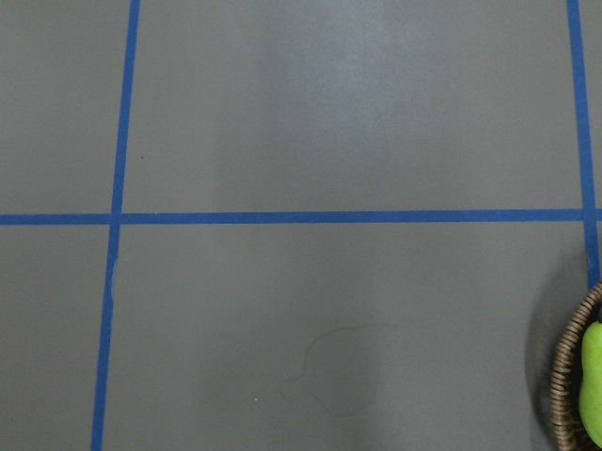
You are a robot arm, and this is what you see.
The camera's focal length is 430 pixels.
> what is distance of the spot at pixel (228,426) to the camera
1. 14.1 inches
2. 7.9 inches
1. 14.1 inches
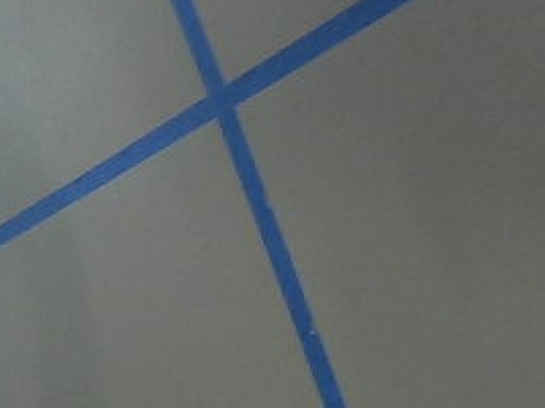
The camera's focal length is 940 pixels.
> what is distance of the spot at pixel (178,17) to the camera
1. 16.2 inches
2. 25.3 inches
1. 16.2 inches
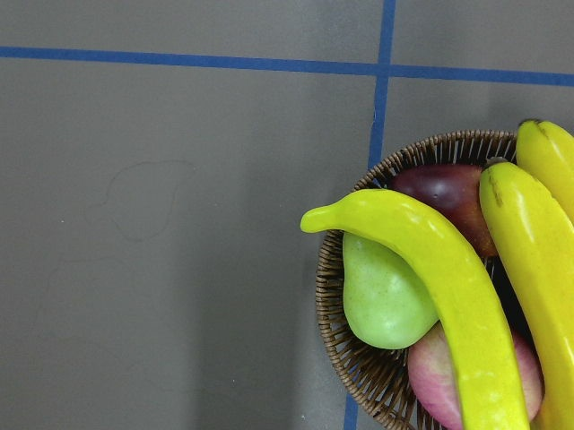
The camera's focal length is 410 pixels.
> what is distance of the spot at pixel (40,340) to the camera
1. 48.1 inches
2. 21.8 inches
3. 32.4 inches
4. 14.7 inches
4. 14.7 inches
